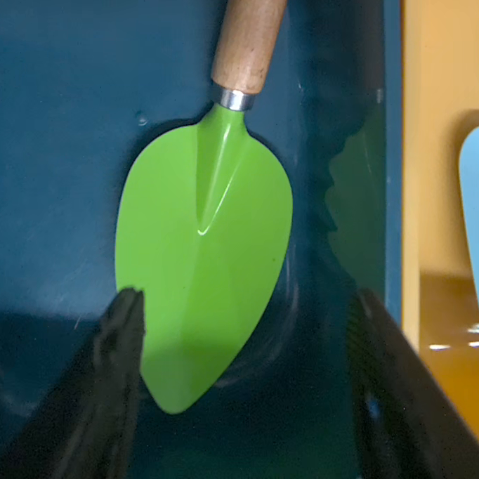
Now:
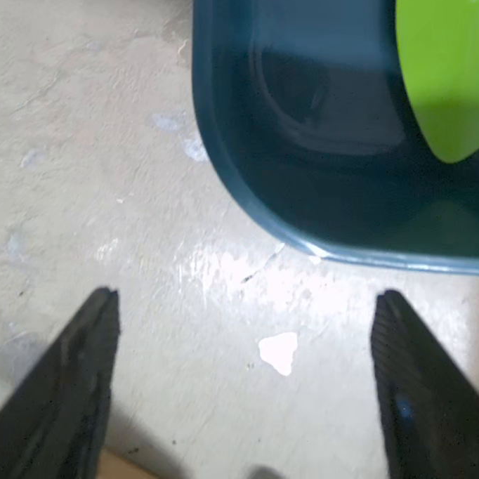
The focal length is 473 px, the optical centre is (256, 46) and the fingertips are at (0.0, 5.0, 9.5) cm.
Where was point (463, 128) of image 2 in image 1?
[192, 371]
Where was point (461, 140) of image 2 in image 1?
[190, 385]
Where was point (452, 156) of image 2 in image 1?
[179, 405]
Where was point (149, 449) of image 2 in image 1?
out of view
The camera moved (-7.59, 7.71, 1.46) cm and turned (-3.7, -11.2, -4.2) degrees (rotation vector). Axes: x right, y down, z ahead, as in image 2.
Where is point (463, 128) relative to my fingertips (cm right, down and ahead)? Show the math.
In image 1: (192, 371)
Lens distortion: small
Corrected for the turn = (192, 371) rotated by (3.7, 11.2, 4.2) degrees = (264, 323)
Parallax in x = 264 − 463 = -199 px
Pixels from centre = 264 − 256 = 8 px
Depth = (focal length × move right − pixels from centre × move ahead) ÷ parallax = (473 × (-7.59) − 8 × 1.46) ÷ (-199) = (-3590.07 − 11.68) ÷ (-199) = -3601.75 ÷ (-199) = 18.1 cm
Right of the camera ≈ 8.0 cm
Down from the camera ≈ 3.0 cm
Offset = (right, down, depth) − fingertips = (8.0, 3.0, 18.1) − (0.0, 5.0, 9.5) = (8.0, -2.0, 8.6) cm
Would closing now pinch that exact spot? no
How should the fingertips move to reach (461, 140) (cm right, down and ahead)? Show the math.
In image 1: (190, 385)
Lens distortion: small
Corrected for the turn = (190, 385) rotated by (3.7, 11.2, 4.2) degrees = (261, 335)
Parallax in x = 261 − 461 = -200 px
Pixels from centre = 261 − 256 = 5 px
Depth = (focal length × move right − pixels from centre × move ahead) ÷ parallax = (473 × (-7.59) − 5 × 1.46) ÷ (-200) = (-3590.07 − 7.3) ÷ (-200) = -3597.37 ÷ (-200) = 18.0 cm
Right of the camera ≈ 7.8 cm
Down from the camera ≈ 3.3 cm
Offset = (right, down, depth) − fingertips = (7.8, 3.3, 18.0) − (0.0, 5.0, 9.5) = (7.8, -1.7, 8.5) cm
Would closing now pinch that exact spot? no
